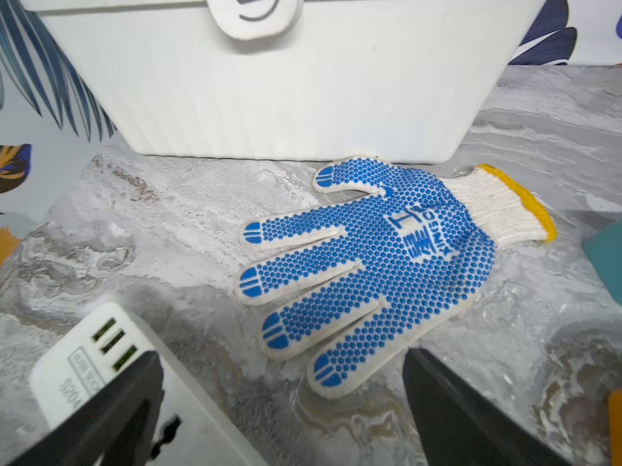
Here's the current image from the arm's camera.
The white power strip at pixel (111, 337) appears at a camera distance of 13.7cm.
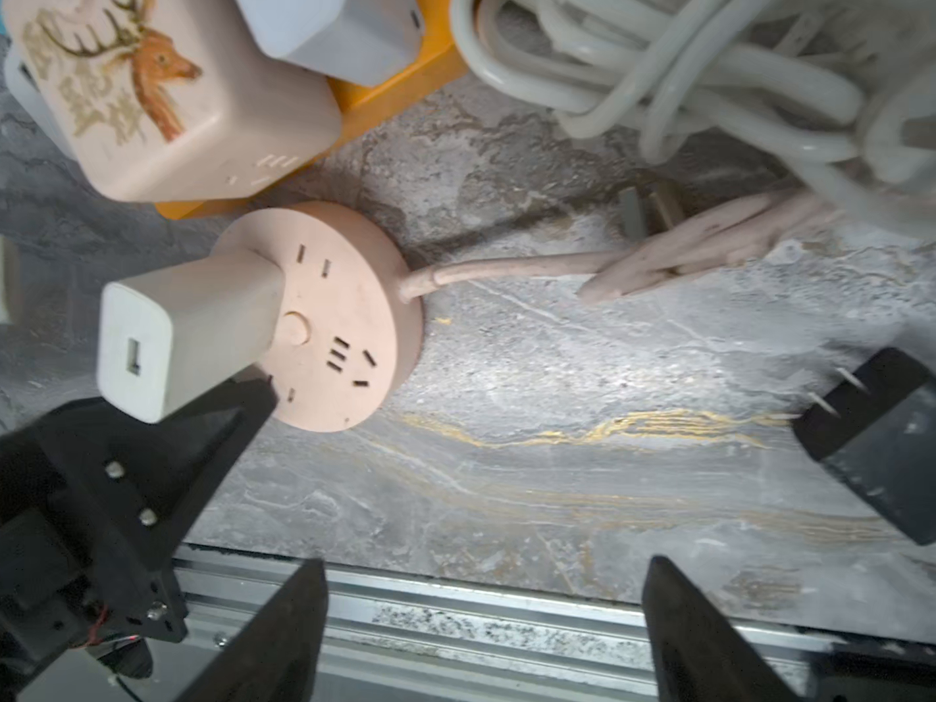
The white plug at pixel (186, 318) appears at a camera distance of 15.0cm.
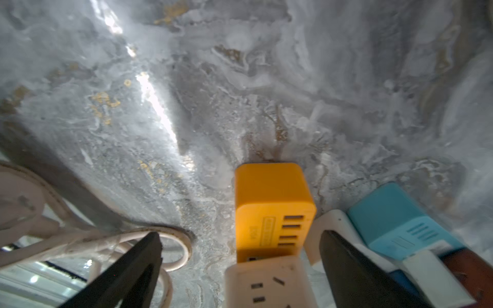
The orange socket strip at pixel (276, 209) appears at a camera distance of 9.8cm.
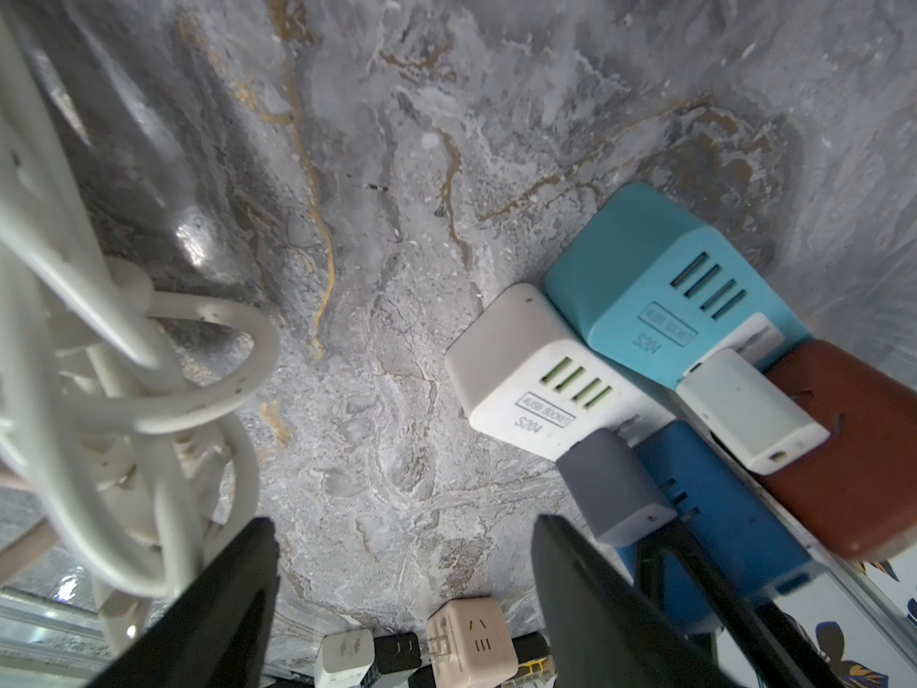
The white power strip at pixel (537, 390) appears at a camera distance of 14.2cm.
